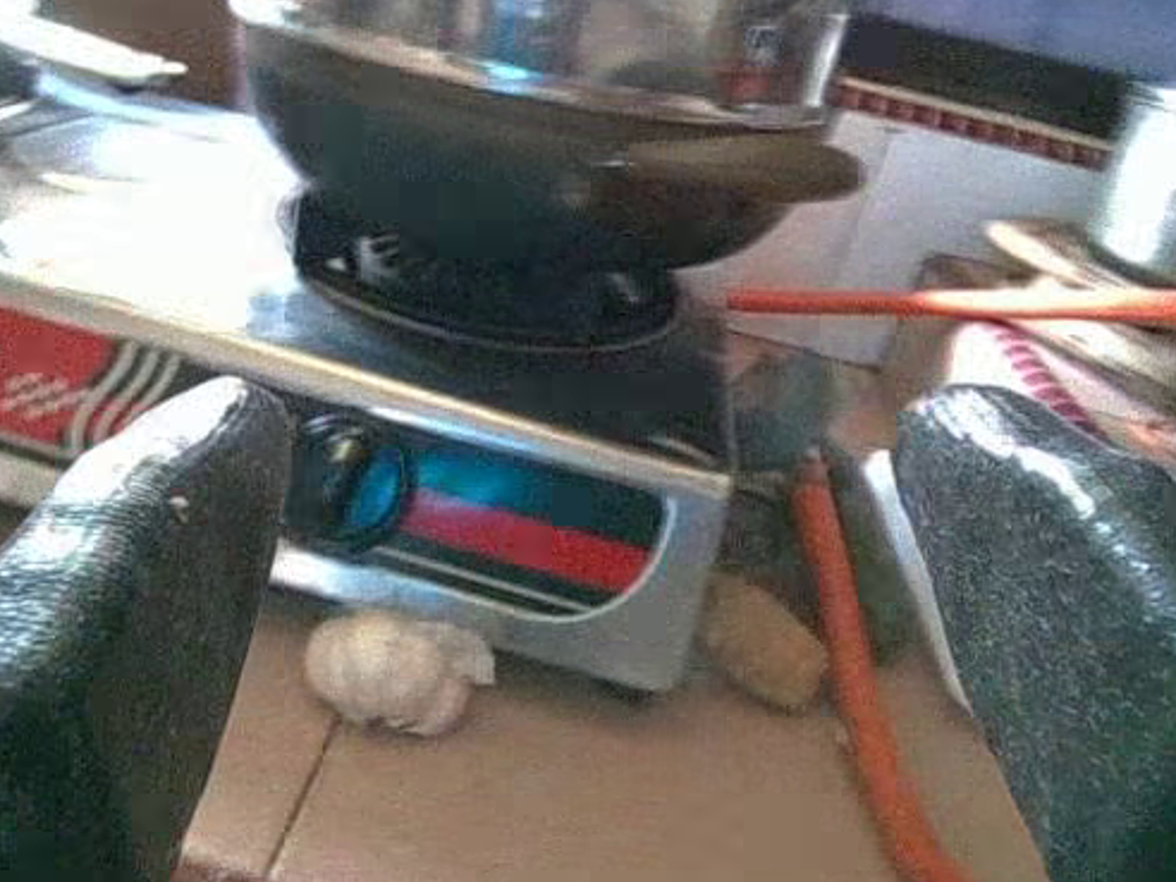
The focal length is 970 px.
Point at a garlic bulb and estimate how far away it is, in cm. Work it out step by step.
Location: (388, 670)
Endpoints: (306, 651), (469, 689)
Span in the image = √((469 - 306)² + (689 - 651)²) = 167 px
Actual span ≈ 5.5 cm
Depth = focal length × actual span / span in the image = 970 × 5.5 / 167 = 31.9 cm
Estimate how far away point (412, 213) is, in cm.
37.6
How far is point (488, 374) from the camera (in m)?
0.359
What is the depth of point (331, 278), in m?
0.403
